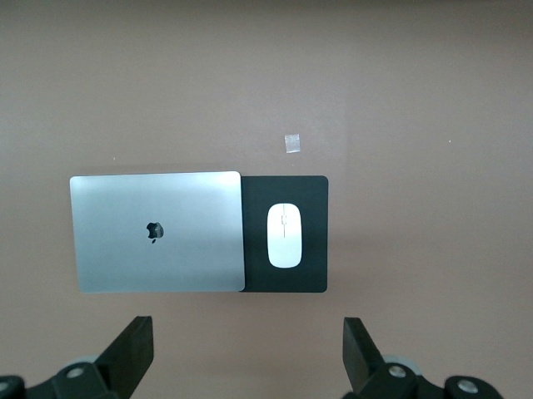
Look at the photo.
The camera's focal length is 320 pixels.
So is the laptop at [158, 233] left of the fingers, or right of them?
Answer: left
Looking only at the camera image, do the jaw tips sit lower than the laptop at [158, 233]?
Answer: yes
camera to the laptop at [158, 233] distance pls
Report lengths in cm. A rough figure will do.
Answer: 56 cm
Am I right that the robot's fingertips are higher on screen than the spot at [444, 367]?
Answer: yes
